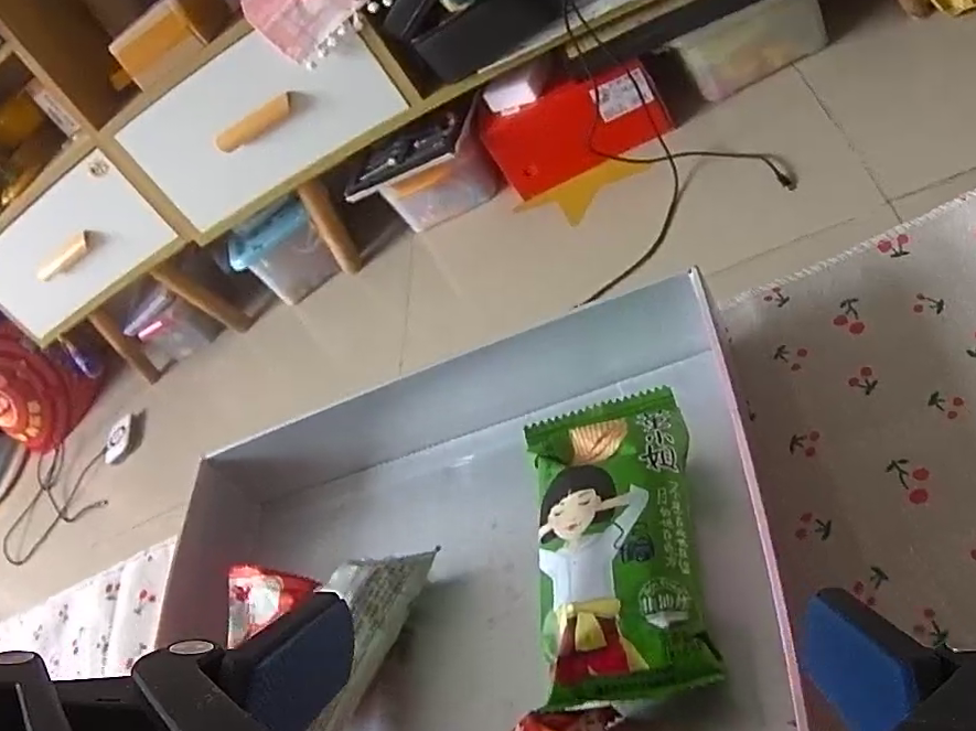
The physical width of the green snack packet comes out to 4.7 centimetres.
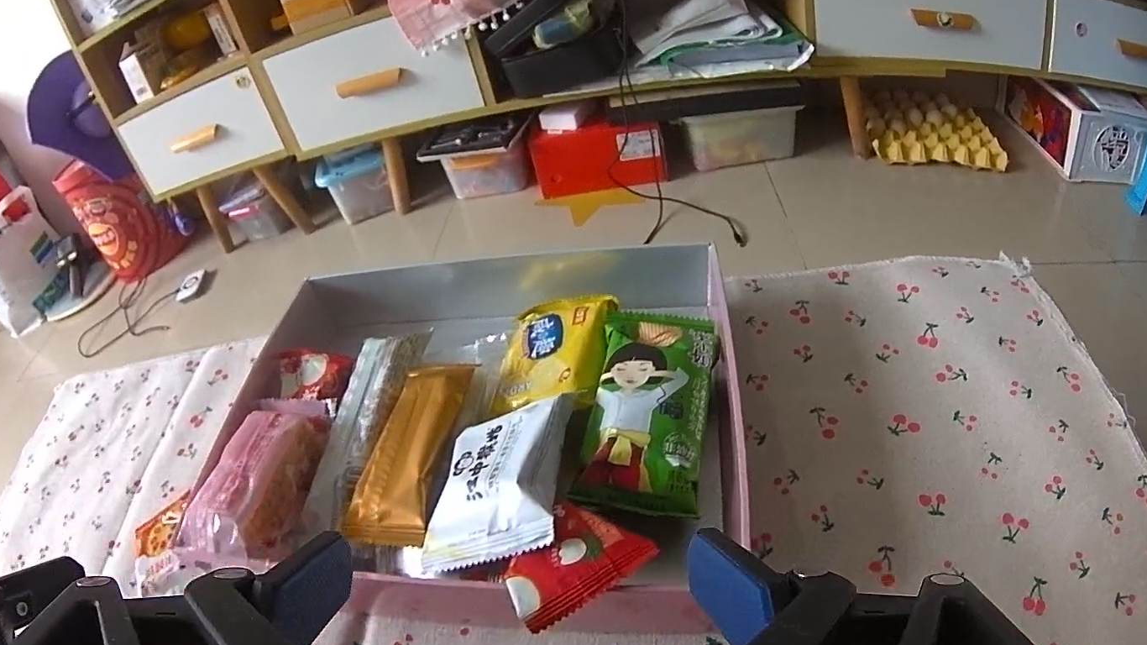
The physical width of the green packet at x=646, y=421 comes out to 4.7 centimetres.
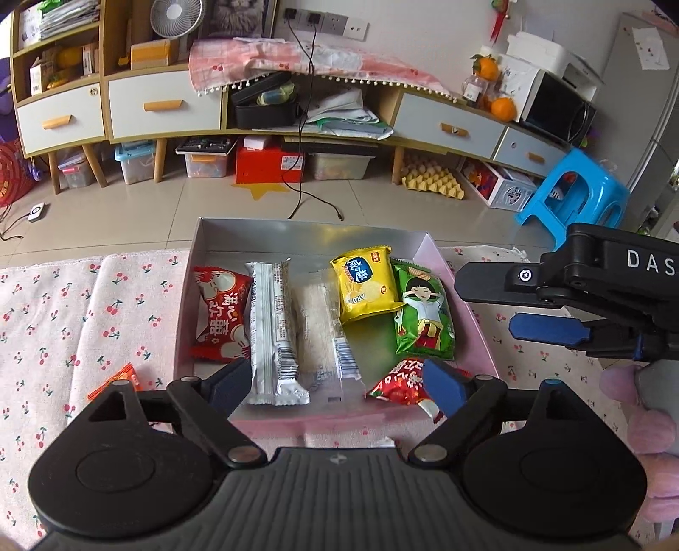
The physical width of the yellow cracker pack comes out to 5.1 centimetres.
